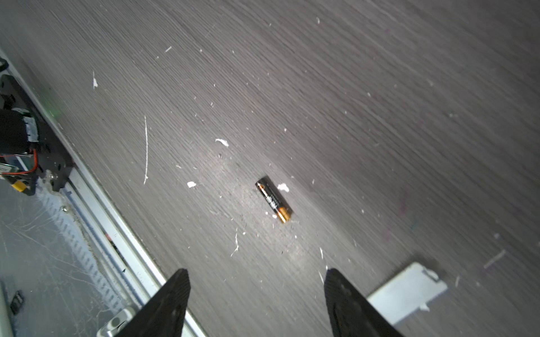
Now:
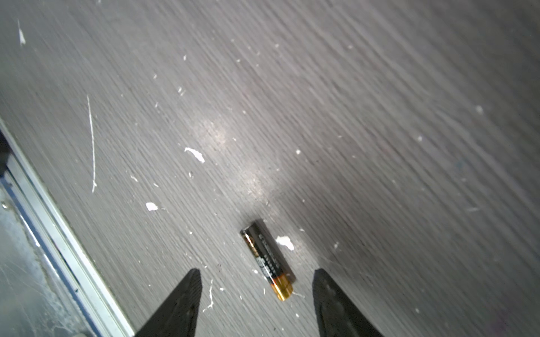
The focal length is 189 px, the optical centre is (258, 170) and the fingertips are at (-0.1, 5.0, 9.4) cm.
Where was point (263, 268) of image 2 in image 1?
[270, 203]
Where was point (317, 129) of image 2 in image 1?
[294, 115]
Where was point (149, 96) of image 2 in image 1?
[191, 110]
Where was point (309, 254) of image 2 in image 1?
[298, 192]
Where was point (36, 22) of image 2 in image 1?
[108, 72]
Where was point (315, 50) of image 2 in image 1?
[288, 74]
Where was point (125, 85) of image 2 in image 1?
[173, 105]
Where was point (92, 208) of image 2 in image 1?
[143, 196]
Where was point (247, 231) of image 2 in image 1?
[258, 181]
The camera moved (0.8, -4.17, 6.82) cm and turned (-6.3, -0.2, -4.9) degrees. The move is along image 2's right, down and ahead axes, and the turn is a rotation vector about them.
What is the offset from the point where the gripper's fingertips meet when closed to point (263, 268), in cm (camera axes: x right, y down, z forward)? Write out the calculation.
Match in image 1: (270, 203)
Lens distortion: small
Without the rotation = (270, 203) rotated by (6.3, 0.2, 4.9) degrees = (269, 183)
Parallax in y = 183 - 268 = -85 px
Pixels from centre = 183 - 170 = 13 px
Depth = (focal length * move down - pixels from centre * move ahead) / parallax = (189 * (-4.17) - 13 * 6.82) / (-85) = (-788.13 - 88.66) / (-85) = -876.79 / (-85) = 10.3 cm
Right of the camera ~ 0.3 cm
Down from the camera ~ 5.0 cm
From the fingertips = (right, down, depth) - fingertips = (0.3, 5.0, 10.3) - (-0.1, 5.0, 9.4) = (0.4, 0.0, 0.9) cm
Is that point where the fingertips would close? maybe
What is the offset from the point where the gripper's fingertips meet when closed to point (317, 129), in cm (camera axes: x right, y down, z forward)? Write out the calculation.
Match in image 1: (294, 115)
Lens distortion: small, but non-square pixels can throw off triangulation
Depth by eye ~ 9.3 cm
Right of the camera = (x - centre x) * depth / focal length = (317 - 258) * 9.3 / 189 = 2.9 cm
Down from the camera = (y - centre y) * depth / focal length = (129 - 170) * 9.3 / 189 = -2.0 cm
From the fingertips = (right, down, depth) - fingertips = (2.9, -2.0, 9.3) - (-0.1, 5.0, 9.4) = (3.0, -7.0, -0.1) cm
Is that point where the fingertips would close? no
